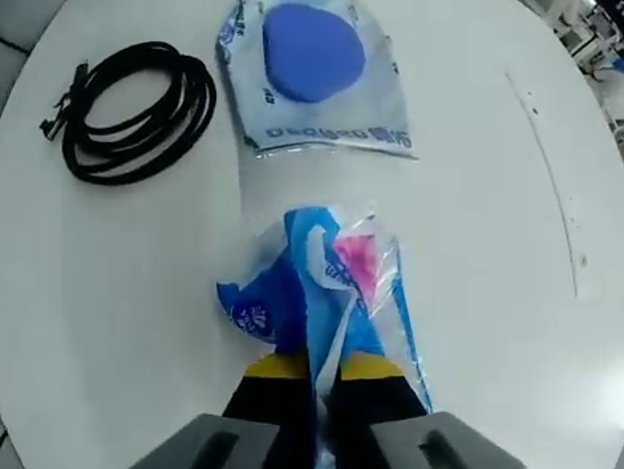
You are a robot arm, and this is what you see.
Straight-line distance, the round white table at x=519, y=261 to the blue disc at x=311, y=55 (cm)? 22.8 cm
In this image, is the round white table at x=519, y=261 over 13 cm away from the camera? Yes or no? Yes
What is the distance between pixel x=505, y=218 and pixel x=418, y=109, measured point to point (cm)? 11.4 cm
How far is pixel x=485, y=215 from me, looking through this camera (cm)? 18.6 cm
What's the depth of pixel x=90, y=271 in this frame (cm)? 12.1 cm
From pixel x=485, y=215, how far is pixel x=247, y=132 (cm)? 17.8 cm
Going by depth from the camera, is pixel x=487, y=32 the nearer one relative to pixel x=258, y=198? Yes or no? No
